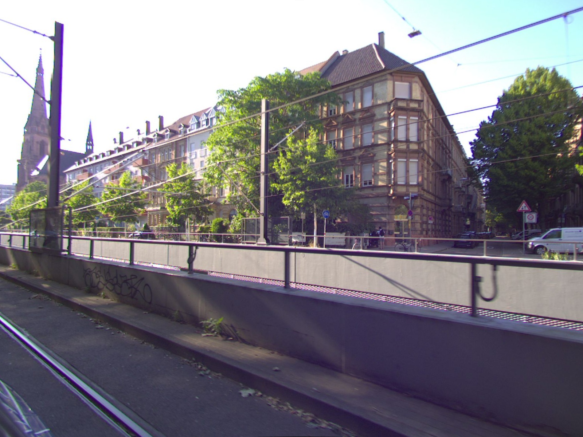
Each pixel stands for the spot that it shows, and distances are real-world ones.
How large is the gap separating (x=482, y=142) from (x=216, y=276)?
34.4 m

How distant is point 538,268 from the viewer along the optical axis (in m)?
8.89

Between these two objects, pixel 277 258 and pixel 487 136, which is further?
pixel 487 136

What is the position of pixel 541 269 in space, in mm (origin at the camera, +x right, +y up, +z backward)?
(6201, -1225, -8843)

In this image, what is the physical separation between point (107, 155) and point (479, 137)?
231 feet

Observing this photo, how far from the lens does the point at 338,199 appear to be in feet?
85.6

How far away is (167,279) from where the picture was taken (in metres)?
21.2

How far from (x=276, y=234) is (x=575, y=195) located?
48922mm

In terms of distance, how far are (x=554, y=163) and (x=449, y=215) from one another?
18.6 meters

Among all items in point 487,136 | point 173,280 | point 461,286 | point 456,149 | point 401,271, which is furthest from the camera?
point 456,149

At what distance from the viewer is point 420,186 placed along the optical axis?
31860mm

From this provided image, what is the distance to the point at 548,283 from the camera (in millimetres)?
8737

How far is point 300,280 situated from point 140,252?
1361cm

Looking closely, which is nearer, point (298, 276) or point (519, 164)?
point (298, 276)

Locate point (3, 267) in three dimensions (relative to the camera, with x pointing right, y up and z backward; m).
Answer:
(-10.28, -1.71, -13.28)

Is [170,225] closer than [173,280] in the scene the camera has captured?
No

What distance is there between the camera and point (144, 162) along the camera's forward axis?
63935 millimetres

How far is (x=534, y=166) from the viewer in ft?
113

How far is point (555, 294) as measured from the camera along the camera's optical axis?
8642 mm

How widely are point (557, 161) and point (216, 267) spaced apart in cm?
3395

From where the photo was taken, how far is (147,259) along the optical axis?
22904mm

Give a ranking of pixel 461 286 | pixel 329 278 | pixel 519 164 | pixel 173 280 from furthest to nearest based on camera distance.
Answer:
pixel 519 164, pixel 173 280, pixel 329 278, pixel 461 286

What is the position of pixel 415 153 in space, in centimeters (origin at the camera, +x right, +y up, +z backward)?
(1099, 565, -3197)
